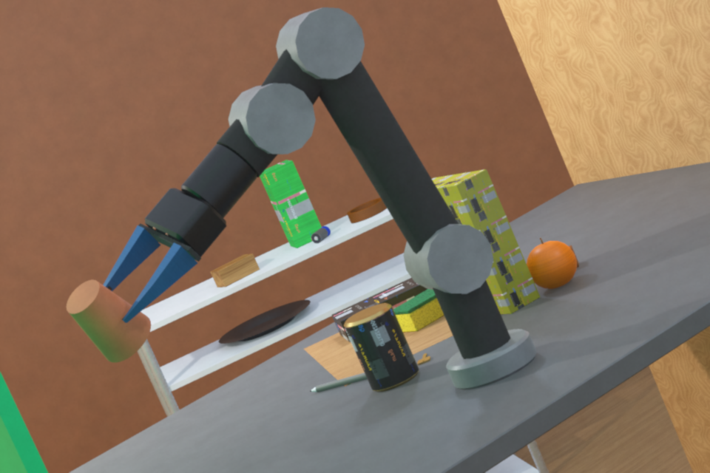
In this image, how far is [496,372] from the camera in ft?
8.126

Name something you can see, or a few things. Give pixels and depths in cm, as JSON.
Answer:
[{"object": "cup", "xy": [108, 321], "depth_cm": 235.2}, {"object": "can", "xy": [381, 347], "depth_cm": 266.4}]

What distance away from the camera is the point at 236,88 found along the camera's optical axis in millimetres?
5891

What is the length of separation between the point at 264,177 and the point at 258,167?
190.8cm

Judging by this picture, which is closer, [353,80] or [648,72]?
[353,80]

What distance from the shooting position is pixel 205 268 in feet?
19.394

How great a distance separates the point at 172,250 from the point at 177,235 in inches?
0.81

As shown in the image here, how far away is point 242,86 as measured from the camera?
589.5 cm

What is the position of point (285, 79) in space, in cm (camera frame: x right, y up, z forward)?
(-8.9, 20.2, 242.0)

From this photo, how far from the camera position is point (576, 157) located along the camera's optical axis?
357.8 centimetres

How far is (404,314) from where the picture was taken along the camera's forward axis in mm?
2974

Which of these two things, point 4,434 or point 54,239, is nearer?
point 4,434

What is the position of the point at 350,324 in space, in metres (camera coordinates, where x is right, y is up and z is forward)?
(-0.006, -0.124, 2.672)

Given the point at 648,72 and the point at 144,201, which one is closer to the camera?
the point at 648,72

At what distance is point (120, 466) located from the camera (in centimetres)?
292.8

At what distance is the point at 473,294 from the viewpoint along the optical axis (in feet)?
8.164

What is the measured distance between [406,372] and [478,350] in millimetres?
203

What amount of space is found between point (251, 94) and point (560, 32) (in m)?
1.168
